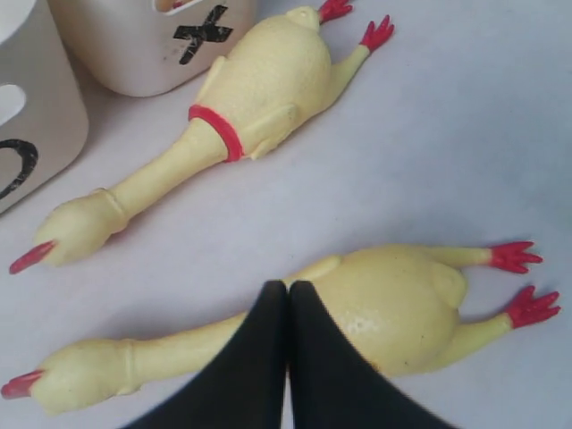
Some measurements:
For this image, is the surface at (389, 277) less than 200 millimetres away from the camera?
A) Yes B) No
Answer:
B)
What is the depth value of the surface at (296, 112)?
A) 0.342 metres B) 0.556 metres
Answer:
A)
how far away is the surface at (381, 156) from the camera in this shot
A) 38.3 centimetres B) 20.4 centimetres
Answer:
A)
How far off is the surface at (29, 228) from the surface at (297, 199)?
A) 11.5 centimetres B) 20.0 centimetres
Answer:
B)
